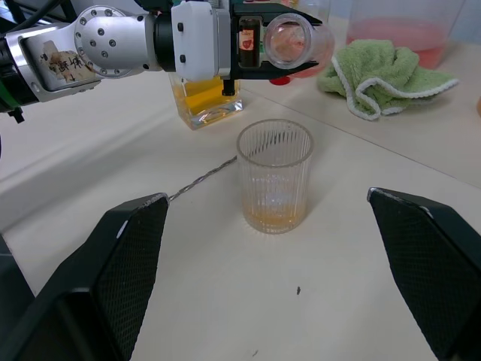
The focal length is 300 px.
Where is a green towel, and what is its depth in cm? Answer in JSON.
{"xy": [379, 78], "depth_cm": 39.6}
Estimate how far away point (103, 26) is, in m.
0.234
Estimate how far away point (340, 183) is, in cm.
34.0
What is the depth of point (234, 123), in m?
0.438
